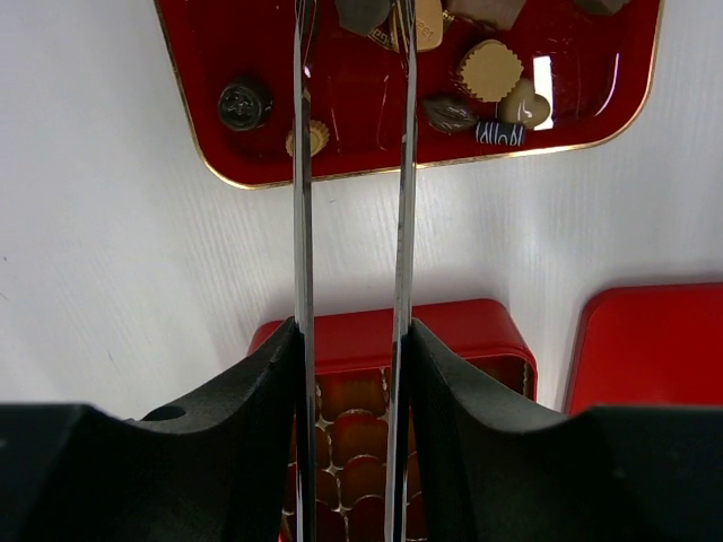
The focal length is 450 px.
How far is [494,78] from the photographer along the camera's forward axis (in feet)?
0.726

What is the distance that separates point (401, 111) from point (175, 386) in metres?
0.257

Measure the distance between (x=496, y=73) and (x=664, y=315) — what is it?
0.209m

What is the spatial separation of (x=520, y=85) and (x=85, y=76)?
0.235 meters

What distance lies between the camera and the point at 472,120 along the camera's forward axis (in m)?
0.239

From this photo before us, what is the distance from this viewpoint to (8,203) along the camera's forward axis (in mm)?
272

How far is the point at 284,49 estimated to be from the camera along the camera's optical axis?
0.766 feet

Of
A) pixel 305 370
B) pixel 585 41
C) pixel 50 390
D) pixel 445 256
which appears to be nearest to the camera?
pixel 305 370

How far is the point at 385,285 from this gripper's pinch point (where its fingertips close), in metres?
0.149

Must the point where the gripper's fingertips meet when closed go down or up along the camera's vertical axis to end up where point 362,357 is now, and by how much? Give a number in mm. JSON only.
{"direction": "down", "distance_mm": 31}

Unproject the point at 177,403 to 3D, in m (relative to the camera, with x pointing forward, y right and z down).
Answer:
(0.079, -0.033, 0.023)

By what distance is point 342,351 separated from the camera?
0.874 ft

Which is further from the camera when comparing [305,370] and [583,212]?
[583,212]

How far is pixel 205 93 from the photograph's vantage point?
0.775 ft

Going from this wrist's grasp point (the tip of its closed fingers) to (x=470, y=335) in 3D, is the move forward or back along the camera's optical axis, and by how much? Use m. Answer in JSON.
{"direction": "forward", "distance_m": 0.115}

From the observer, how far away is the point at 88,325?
0.312 meters

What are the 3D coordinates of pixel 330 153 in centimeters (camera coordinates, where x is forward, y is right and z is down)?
(25.5, -1.9, -6.9)

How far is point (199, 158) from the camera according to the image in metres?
0.260

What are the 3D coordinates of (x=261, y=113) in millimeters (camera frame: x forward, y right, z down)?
(234, -53, -85)

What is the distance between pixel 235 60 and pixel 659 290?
0.300 m

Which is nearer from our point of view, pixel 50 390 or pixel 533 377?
pixel 533 377

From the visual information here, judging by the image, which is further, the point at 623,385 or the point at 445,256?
the point at 623,385

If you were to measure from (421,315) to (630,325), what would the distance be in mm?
150

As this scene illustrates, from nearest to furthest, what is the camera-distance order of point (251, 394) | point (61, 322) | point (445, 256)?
point (251, 394), point (445, 256), point (61, 322)

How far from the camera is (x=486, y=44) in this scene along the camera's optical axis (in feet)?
0.704

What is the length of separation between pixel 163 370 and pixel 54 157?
16.1cm

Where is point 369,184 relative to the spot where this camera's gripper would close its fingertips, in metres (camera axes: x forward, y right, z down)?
(0.118, 0.008, -0.072)
